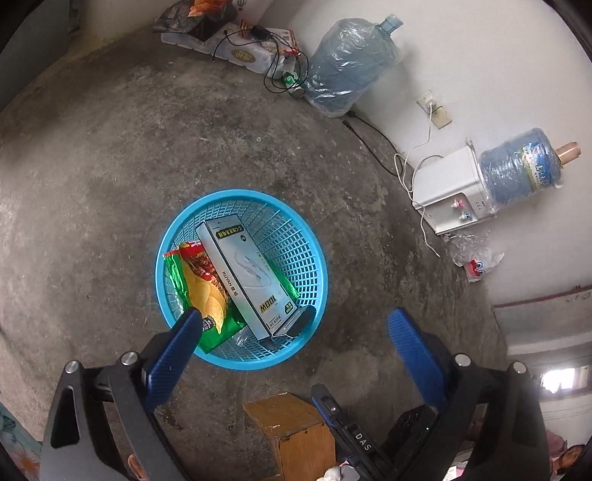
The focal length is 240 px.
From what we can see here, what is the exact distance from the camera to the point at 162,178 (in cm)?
46.8

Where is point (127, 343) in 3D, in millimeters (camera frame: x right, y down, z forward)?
(-341, 207, 351)

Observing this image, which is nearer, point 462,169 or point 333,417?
point 333,417

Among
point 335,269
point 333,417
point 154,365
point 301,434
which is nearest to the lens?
point 154,365

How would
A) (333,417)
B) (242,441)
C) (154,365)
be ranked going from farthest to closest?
(242,441) → (333,417) → (154,365)

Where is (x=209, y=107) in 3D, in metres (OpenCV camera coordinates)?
(-0.251, -0.389, 0.572)

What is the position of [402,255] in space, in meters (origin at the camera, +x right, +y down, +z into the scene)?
(0.419, 0.058, 0.854)

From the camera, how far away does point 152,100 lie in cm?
48.2

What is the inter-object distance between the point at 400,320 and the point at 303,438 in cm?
37.1

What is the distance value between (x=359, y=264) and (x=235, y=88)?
2.316 ft

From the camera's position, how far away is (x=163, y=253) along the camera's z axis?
25.5 centimetres

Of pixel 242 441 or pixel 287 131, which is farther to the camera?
pixel 287 131

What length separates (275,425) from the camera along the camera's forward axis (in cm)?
33.3

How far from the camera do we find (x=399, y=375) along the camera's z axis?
0.713m

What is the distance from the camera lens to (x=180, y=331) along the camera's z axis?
85mm

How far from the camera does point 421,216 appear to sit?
39.95 inches

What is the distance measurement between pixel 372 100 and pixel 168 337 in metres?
1.133

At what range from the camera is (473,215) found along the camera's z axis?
83.8cm

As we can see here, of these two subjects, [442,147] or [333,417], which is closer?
[333,417]

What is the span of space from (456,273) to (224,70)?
150.1cm

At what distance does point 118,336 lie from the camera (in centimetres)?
34.4

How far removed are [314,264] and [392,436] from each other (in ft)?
0.965

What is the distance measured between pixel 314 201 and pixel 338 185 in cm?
13.1
